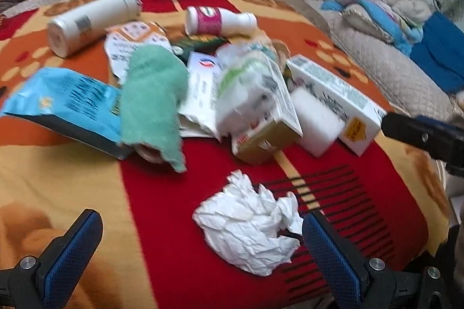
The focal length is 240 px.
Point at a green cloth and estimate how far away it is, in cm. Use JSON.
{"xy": [155, 90], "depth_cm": 17.8}
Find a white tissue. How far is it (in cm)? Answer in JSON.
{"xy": [241, 220], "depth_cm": 13.3}
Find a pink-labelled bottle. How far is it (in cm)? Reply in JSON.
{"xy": [217, 21], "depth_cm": 31.8}
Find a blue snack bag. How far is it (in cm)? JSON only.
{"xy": [62, 100], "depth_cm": 14.8}
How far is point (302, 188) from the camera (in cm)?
18.5
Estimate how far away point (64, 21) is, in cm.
25.1
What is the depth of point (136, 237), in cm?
14.8
